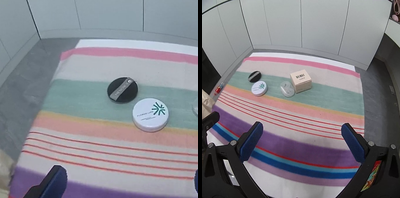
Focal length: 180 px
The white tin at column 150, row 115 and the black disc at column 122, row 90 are 0.07 metres apart.
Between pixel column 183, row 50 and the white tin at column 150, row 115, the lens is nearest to the white tin at column 150, row 115.
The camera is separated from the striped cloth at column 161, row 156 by 0.24 metres.
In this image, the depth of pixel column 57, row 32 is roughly 1.40 metres.
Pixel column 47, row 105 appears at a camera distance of 0.33 metres.
